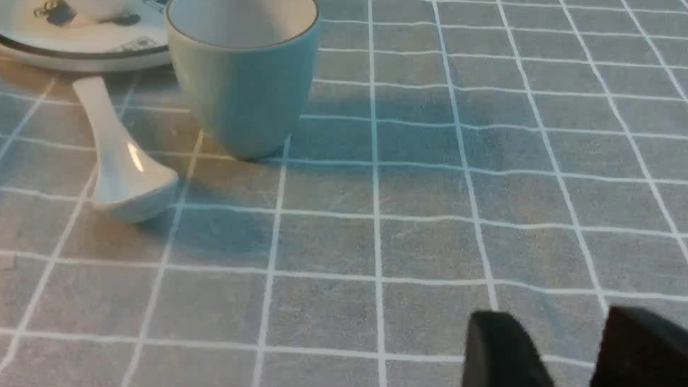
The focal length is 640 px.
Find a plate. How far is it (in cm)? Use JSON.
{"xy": [22, 18], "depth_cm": 42.8}
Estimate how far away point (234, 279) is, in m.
0.286
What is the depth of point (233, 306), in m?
0.275
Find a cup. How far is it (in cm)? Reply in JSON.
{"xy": [243, 27], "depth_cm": 34.0}
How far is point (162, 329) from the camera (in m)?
0.265
